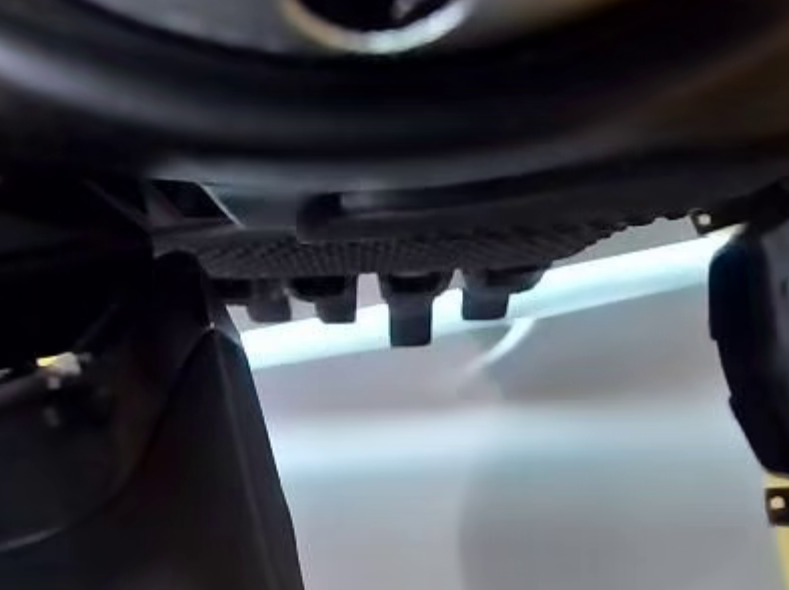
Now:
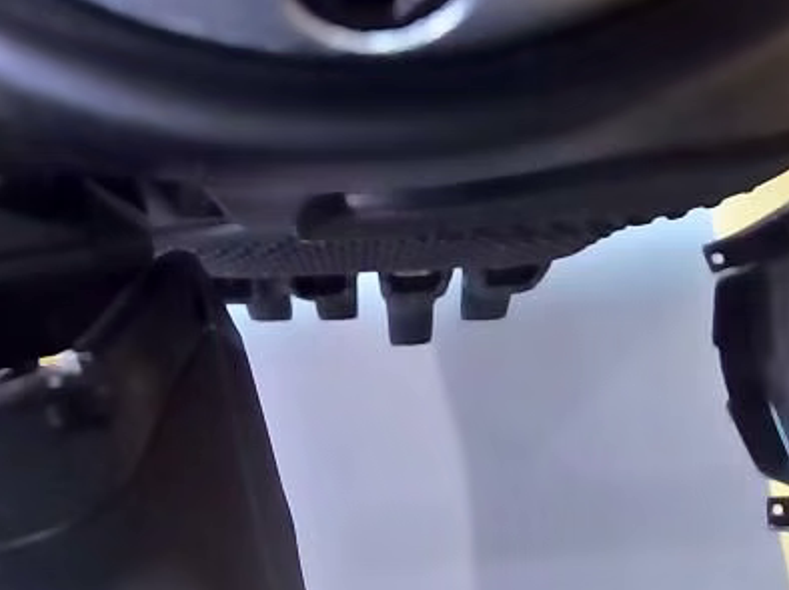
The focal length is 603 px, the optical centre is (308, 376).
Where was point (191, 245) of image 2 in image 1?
on the gripper
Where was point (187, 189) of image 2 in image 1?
on the gripper
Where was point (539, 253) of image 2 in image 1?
on the gripper
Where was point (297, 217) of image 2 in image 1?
on the gripper
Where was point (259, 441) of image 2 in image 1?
on the gripper
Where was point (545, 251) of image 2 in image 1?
on the gripper
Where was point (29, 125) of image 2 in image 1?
on the gripper
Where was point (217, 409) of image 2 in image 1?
on the gripper
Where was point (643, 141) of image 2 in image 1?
on the gripper
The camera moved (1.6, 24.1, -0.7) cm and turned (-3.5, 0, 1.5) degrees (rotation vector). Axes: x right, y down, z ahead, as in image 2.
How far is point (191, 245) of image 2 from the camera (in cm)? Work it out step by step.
Match in image 1: it moves with the camera, so can't triangulate
Estimated depth: about 7.4 cm
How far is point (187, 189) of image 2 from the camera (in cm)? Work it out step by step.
Match in image 1: it moves with the camera, so can't triangulate
Estimated depth: about 6.0 cm
